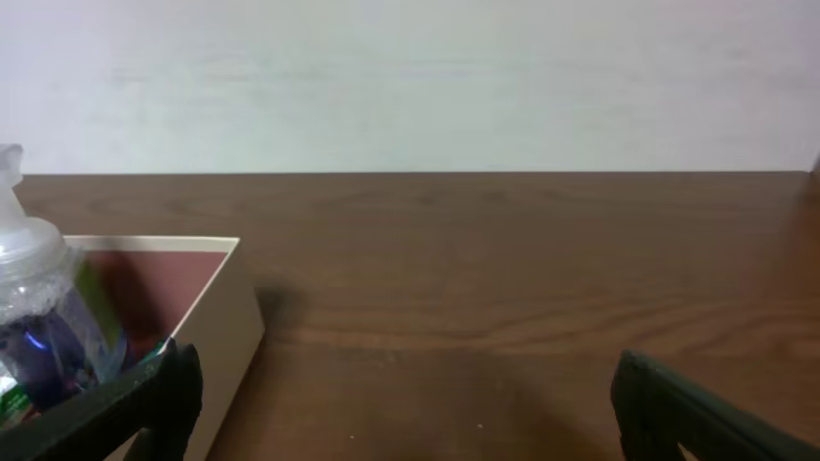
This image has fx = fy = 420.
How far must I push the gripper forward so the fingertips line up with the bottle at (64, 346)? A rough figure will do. about 0.13m
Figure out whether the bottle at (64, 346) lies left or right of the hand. left
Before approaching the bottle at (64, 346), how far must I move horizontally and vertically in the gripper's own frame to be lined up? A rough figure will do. left 0.21m / down 0.10m
